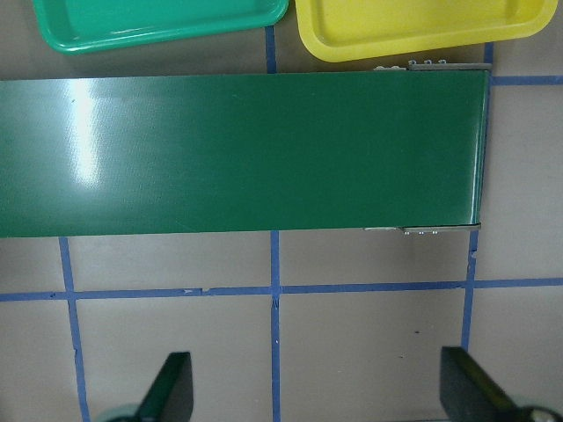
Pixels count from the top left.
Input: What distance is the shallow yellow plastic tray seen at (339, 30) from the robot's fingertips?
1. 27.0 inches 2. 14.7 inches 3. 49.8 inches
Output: 2. 14.7 inches
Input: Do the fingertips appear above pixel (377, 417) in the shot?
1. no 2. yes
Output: 2. yes
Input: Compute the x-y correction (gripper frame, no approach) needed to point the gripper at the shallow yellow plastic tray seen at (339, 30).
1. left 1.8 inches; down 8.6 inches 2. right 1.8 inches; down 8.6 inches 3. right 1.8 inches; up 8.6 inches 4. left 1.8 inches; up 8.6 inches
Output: 3. right 1.8 inches; up 8.6 inches
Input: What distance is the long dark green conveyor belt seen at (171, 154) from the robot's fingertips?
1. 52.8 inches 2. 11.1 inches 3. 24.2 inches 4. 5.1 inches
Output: 2. 11.1 inches
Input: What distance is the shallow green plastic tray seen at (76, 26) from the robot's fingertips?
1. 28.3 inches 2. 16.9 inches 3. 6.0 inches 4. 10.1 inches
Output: 2. 16.9 inches
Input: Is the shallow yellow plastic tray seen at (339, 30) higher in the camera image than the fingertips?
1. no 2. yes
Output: 2. yes
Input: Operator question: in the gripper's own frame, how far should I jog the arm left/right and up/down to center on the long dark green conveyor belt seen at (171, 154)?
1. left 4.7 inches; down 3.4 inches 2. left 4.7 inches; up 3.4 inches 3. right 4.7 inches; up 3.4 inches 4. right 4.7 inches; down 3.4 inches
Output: 2. left 4.7 inches; up 3.4 inches
